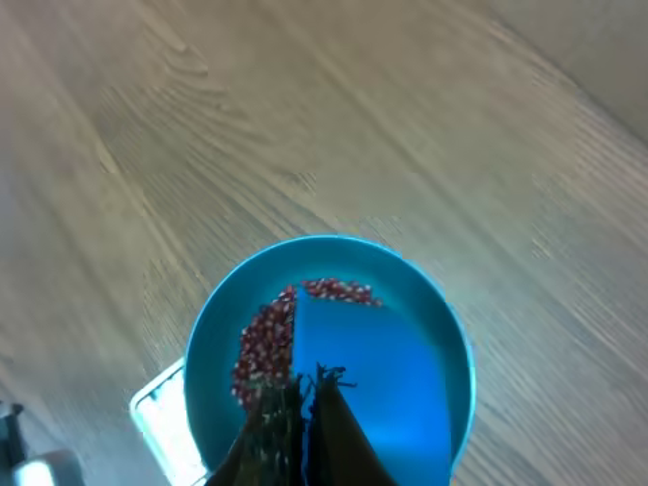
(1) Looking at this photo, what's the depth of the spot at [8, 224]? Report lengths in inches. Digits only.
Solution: 15.4
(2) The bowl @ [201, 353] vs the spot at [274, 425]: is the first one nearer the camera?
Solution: no
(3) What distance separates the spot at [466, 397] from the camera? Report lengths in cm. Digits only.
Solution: 24.5
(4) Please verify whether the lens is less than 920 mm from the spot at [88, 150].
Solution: yes
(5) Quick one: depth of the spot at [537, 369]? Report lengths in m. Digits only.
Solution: 0.344
